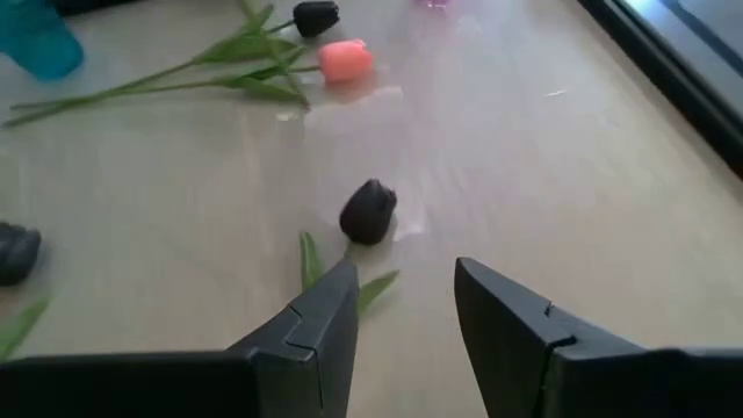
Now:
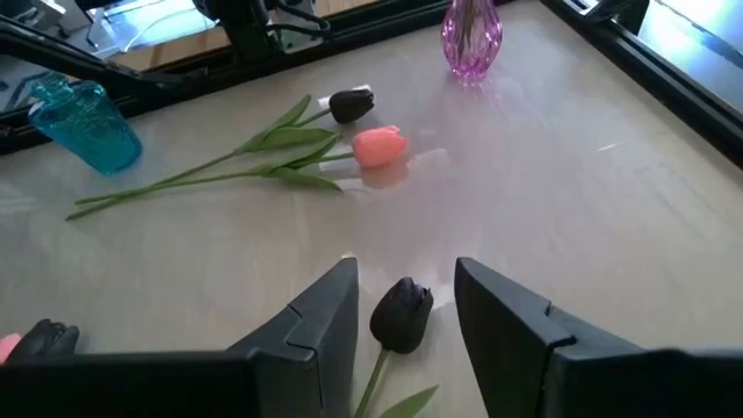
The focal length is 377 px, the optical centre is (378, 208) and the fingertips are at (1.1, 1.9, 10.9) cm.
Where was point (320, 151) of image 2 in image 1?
[285, 62]
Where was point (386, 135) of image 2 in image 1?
[352, 48]
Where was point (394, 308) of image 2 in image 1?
[361, 205]
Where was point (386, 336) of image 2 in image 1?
[353, 230]
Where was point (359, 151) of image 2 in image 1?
[325, 63]
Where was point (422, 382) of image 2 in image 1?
[384, 268]
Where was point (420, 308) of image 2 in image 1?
[386, 206]
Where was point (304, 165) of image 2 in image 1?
[268, 76]
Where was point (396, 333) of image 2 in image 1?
[363, 229]
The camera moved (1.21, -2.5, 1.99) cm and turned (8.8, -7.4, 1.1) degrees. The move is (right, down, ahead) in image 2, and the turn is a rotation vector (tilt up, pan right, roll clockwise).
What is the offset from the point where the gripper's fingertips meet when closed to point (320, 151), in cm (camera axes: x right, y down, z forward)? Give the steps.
Same point in image 1: (285, 62)
Lens distortion: small
With the camera's turn undone = (285, 62) rotated by (-8.8, 7.4, -1.1) degrees = (336, 129)
Parallax in y = 129 - 151 = -22 px
Pixels from centre = 129 - 208 = -79 px
Depth = (focal length * move down - pixels from centre * move ahead) / parallax = (377 * (-2.5) - (-79) * 1.99) / (-22) = (-942.5 - (-157.21)) / (-22) = -785.29 / (-22) = 35.7 cm
Right of the camera = (x - centre x) * depth / focal length = (320 - 378) * 35.7 / 377 = -5.5 cm
Down from the camera = (y - centre y) * depth / focal length = (151 - 208) * 35.7 / 377 = -5.4 cm
Offset = (right, down, depth) - fingertips = (-5.5, -5.4, 35.7) - (1.1, 1.9, 10.9) = (-6.6, -7.3, 24.8) cm
Would the fingertips close on that exact spot? no
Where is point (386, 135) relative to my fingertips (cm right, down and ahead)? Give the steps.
Same point in image 1: (352, 48)
Lens distortion: small
With the camera's turn undone = (352, 48) rotated by (-8.8, 7.4, -1.1) degrees = (399, 113)
Parallax in y = 113 - 135 = -22 px
Pixels from centre = 113 - 208 = -95 px
Depth = (focal length * move down - pixels from centre * move ahead) / parallax = (377 * (-2.5) - (-95) * 1.99) / (-22) = (-942.5 - (-189.05)) / (-22) = -753.45 / (-22) = 34.2 cm
Right of the camera = (x - centre x) * depth / focal length = (386 - 378) * 34.2 / 377 = 0.7 cm
Down from the camera = (y - centre y) * depth / focal length = (135 - 208) * 34.2 / 377 = -6.6 cm
Offset = (right, down, depth) - fingertips = (0.7, -6.6, 34.2) - (1.1, 1.9, 10.9) = (-0.4, -8.5, 23.3) cm
Would the fingertips close on that exact spot? no
